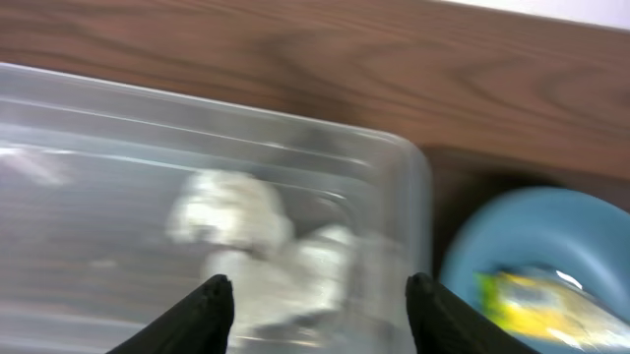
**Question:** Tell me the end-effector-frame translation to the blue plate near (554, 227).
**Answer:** 7.8in right, 3.2in down, 5.9in forward

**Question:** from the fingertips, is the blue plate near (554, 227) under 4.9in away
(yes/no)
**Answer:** No

